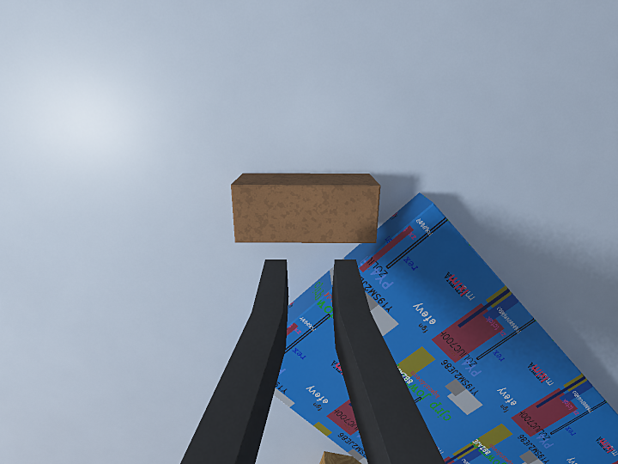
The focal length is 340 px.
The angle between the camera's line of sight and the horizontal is 70°.
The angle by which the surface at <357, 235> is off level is 0°.
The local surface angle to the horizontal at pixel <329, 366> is 0°.
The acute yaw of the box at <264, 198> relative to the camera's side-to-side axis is 0°.
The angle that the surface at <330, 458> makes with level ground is 90°.
